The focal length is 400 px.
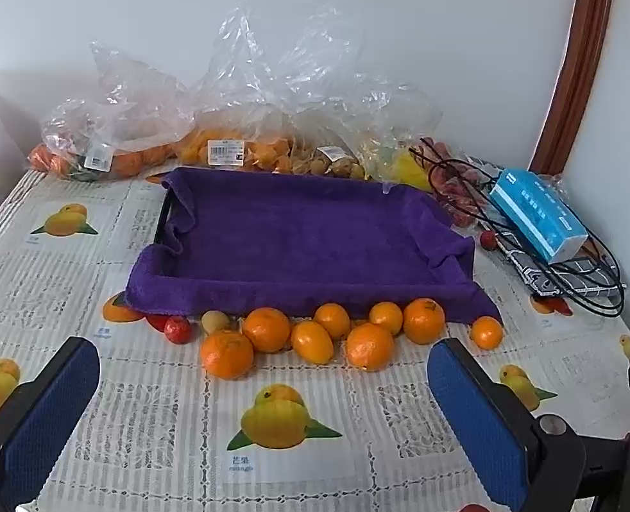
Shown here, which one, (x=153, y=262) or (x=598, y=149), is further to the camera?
(x=598, y=149)

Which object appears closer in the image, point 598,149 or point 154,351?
point 154,351

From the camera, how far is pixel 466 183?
58.0cm

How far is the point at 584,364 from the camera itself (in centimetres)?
38.3

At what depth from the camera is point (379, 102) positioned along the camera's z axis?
39.5 centimetres

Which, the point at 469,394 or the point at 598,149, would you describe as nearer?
the point at 469,394

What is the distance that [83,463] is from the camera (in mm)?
219

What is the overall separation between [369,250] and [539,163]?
54.3 centimetres

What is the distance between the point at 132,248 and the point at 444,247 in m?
0.353

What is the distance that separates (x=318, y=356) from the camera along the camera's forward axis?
327 millimetres

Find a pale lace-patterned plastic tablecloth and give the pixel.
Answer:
(169, 398)

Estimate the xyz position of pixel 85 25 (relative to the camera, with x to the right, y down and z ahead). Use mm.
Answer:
(-357, -367, 470)

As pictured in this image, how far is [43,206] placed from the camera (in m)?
0.418

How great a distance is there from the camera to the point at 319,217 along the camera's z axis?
1.641 ft

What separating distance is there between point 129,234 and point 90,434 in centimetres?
24.3

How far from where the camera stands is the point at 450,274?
0.426 metres

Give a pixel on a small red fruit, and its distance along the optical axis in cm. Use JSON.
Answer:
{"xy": [179, 328], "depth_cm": 32.0}

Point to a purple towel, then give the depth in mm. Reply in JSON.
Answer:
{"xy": [304, 245], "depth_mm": 454}

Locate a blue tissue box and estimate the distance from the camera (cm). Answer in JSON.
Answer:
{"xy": [537, 215], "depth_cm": 50.9}

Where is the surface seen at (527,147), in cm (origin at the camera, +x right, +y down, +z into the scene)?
(47.3, -22.4, 75.1)

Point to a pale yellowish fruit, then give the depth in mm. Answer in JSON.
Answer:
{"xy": [215, 320], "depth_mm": 332}

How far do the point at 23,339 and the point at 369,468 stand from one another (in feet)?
1.033
